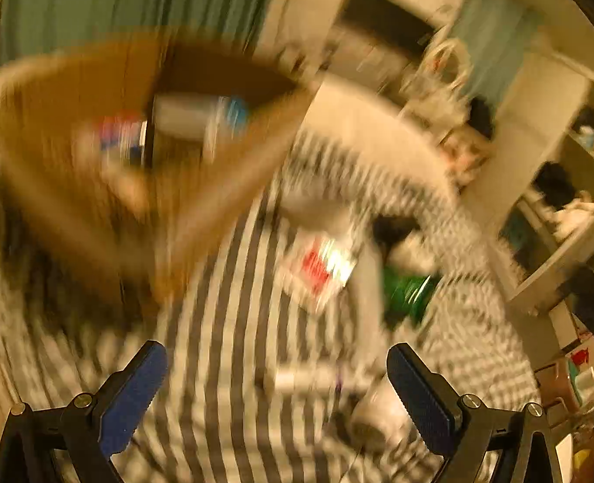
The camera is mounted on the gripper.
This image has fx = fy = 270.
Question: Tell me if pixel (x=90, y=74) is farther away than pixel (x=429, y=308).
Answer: No.

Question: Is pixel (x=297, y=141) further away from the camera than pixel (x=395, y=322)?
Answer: Yes.

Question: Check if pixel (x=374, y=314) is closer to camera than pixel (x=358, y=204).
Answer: Yes.

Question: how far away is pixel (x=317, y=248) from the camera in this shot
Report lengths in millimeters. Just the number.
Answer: 274

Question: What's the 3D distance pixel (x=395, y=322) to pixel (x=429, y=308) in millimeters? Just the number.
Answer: 76

